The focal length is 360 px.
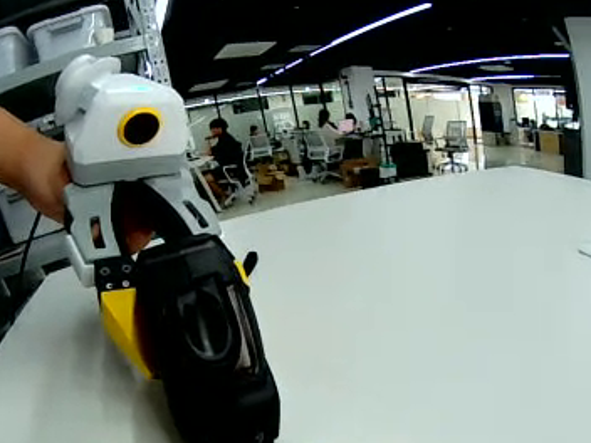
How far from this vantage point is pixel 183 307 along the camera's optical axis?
119 mm

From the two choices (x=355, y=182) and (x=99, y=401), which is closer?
(x=99, y=401)

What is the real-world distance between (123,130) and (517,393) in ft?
0.820

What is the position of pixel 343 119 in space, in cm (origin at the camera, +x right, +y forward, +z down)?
(82.6, 569.3, -168.2)

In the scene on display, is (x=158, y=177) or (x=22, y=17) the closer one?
(x=158, y=177)

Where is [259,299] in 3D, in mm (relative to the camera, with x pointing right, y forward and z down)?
(-28, 275, 62)

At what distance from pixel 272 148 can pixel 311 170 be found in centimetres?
78.1

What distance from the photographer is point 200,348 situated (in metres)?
0.114

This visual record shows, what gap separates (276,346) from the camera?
0.207m

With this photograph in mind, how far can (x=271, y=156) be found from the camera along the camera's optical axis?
579.3 centimetres

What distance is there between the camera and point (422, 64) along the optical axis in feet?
18.475

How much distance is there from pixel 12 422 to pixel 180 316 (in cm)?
15.3

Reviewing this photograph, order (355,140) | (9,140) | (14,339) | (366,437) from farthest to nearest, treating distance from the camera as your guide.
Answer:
(355,140), (14,339), (9,140), (366,437)

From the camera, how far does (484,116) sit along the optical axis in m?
5.567

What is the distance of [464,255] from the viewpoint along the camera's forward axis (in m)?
0.310

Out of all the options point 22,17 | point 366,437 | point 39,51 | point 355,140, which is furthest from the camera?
point 355,140

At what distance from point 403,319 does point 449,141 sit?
5746 mm

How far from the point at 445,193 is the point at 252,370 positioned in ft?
1.781

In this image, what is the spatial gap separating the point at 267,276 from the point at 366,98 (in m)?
5.915

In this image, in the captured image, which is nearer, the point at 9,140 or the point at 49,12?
the point at 9,140

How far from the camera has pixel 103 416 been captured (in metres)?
0.149

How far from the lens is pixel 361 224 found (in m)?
0.446

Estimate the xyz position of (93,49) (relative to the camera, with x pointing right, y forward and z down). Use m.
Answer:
(-0.525, 0.801, -0.517)
